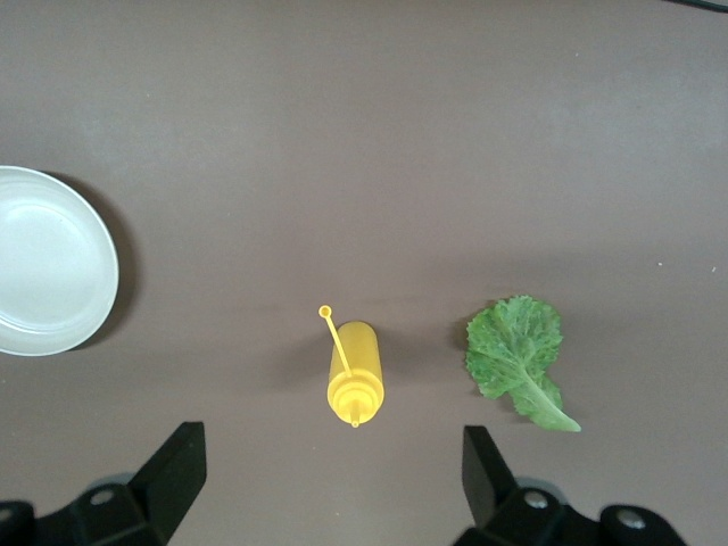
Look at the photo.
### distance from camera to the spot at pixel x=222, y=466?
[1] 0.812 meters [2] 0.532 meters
2

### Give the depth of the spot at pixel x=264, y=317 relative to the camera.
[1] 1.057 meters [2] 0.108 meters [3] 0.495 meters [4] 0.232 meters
3

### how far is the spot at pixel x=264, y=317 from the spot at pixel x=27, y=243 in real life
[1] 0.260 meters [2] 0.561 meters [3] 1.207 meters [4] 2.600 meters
1

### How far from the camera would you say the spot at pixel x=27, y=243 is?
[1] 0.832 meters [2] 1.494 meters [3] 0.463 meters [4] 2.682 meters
3

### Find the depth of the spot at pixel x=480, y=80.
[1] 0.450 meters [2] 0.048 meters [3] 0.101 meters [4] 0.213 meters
1

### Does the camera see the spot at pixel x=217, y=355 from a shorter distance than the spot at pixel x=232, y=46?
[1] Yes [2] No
2

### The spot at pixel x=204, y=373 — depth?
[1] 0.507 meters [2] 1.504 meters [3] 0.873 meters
1

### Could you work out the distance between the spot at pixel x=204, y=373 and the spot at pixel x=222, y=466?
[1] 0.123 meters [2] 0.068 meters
1

